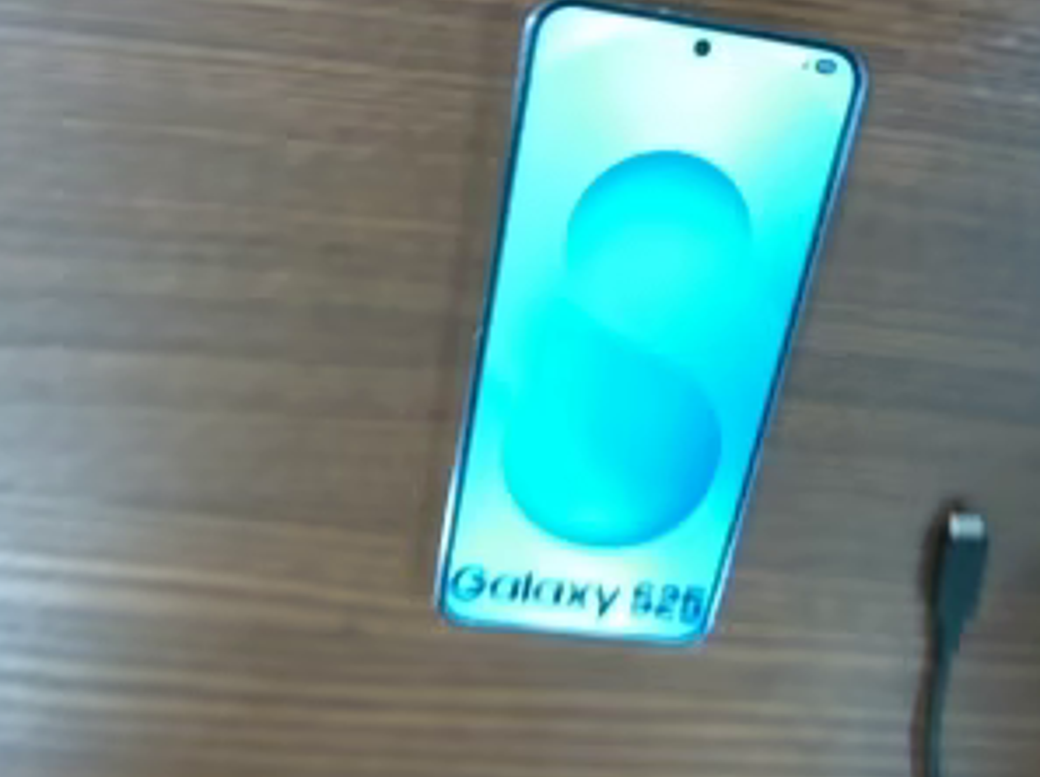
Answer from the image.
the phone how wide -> Approx. 2.7 inches.
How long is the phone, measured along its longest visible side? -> Approx. 5.6 inches.
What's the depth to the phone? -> Approx. 9.1 inches.
